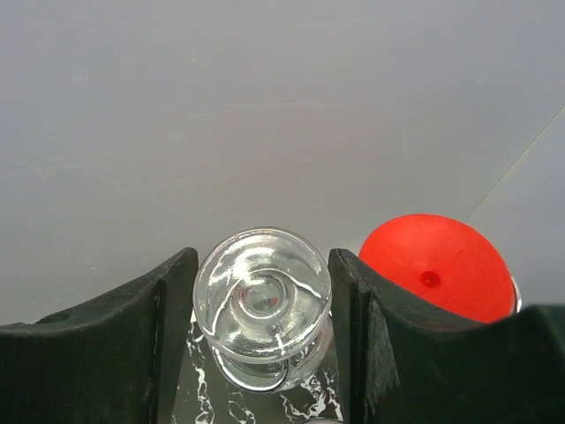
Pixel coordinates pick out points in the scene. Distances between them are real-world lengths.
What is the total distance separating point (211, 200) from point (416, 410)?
0.325 meters

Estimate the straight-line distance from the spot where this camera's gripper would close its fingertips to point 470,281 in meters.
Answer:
0.104

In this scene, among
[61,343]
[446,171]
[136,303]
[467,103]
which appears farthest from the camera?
[446,171]

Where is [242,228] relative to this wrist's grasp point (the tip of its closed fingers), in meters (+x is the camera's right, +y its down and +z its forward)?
(-0.041, -0.001, 0.273)

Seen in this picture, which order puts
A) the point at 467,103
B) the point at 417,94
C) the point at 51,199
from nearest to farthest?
1. the point at 51,199
2. the point at 417,94
3. the point at 467,103

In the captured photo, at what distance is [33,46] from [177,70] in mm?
87

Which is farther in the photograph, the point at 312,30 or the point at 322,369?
the point at 322,369

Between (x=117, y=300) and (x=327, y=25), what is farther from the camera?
(x=327, y=25)

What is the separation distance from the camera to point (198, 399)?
1.422ft

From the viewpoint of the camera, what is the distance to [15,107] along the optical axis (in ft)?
0.786

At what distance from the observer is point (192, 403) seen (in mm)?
430

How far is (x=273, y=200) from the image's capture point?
1.316 ft

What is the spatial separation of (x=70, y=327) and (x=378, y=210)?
1.487ft

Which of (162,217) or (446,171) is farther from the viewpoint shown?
(446,171)

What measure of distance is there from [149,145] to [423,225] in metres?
0.227

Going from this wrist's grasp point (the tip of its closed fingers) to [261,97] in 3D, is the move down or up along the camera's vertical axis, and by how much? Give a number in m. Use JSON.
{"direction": "up", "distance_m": 0.115}

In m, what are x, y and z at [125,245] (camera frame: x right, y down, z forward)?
(-0.174, 0.033, 0.382)

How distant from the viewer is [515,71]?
338 millimetres

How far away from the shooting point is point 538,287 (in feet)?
1.450

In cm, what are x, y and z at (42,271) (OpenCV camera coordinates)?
(-26.2, 6.1, 37.4)

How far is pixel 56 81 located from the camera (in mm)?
234

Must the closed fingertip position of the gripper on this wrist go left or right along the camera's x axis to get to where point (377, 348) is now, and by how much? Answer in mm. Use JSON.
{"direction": "right", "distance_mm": 30}

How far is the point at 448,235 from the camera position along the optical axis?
0.611 feet

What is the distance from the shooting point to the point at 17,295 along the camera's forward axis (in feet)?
1.283

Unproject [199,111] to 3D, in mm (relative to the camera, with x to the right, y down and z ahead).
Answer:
(-69, -85, 285)

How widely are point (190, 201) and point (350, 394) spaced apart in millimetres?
290

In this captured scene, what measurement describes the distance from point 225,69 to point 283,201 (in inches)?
7.00
